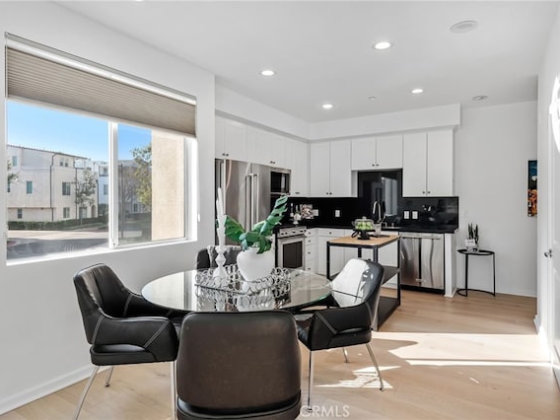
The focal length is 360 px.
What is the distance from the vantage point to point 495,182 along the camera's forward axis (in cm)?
519

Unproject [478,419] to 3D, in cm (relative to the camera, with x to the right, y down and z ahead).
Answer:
(117, 124, 214)

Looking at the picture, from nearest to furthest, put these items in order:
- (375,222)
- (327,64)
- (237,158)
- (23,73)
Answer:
(23,73)
(327,64)
(237,158)
(375,222)

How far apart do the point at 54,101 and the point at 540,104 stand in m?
4.26

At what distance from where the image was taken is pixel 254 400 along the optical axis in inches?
55.6

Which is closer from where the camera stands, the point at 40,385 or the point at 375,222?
the point at 40,385

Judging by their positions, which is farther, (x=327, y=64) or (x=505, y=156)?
(x=505, y=156)

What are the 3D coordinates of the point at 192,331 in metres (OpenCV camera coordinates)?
(-0.33, 0.46, 1.36)

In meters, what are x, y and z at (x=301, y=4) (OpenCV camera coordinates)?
(0.14, -1.38, 2.44)

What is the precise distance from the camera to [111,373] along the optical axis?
258 cm

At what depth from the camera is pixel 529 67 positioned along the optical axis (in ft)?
11.8

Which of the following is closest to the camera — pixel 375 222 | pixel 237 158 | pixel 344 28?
pixel 344 28

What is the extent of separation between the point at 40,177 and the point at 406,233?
4480 mm

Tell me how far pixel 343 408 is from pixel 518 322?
268 cm

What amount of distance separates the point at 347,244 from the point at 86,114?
105 inches

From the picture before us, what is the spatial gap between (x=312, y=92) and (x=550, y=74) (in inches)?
92.1

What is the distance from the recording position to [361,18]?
2.61m

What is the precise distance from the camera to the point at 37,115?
2542mm

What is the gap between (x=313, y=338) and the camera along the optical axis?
6.92 feet

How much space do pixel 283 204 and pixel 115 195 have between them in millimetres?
1532

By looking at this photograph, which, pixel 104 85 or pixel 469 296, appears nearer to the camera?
pixel 104 85

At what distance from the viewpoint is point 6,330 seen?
2228 millimetres

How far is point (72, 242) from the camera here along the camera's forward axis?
2734 millimetres
